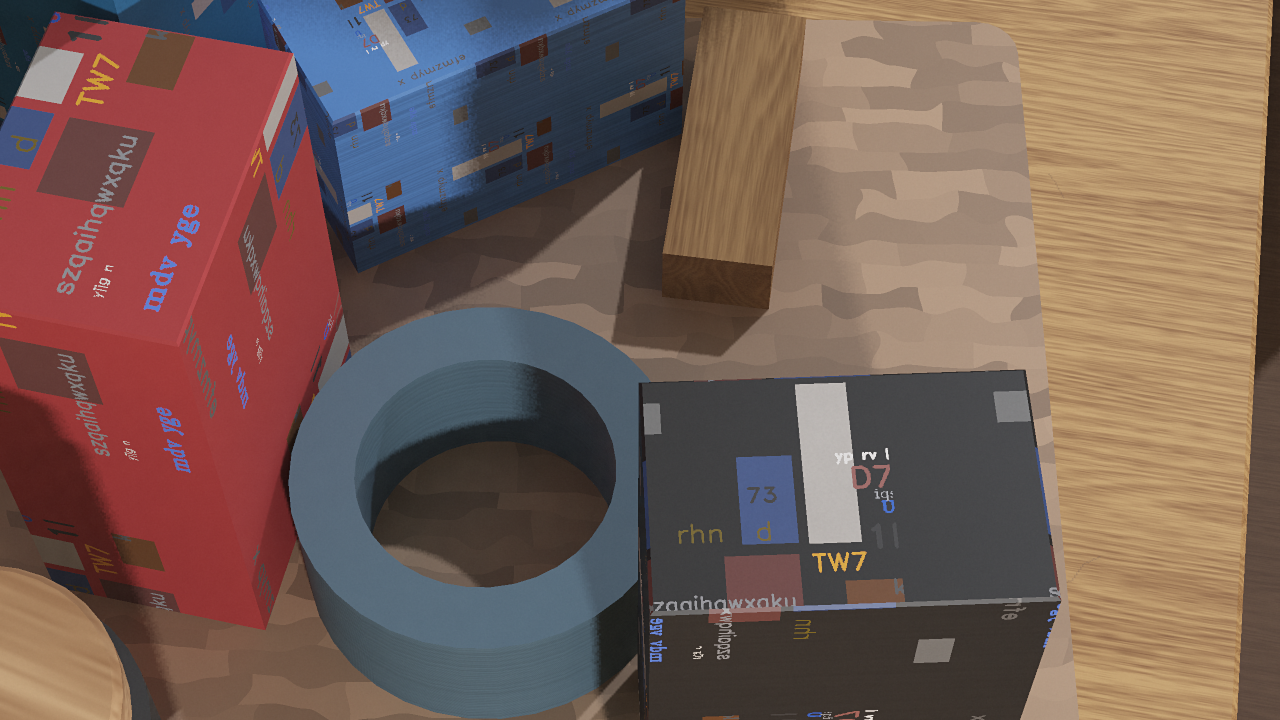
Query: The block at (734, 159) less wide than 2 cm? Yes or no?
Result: No.
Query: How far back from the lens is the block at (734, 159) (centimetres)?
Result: 76.2 cm.
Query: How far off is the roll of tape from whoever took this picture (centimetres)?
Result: 70.9 cm.
